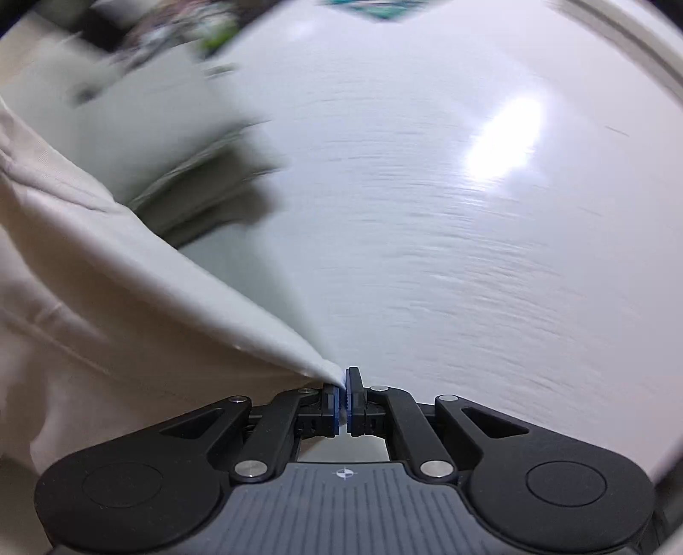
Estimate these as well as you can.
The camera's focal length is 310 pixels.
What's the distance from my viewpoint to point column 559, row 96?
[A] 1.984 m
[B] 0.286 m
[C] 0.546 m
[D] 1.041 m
C
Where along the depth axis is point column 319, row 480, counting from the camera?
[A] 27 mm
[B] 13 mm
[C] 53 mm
C
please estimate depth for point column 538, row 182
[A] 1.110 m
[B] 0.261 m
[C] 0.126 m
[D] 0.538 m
D
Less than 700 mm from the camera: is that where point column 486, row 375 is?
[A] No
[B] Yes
B
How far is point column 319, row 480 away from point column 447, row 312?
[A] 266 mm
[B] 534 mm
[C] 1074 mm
B
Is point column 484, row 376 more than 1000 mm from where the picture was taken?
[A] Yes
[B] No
B
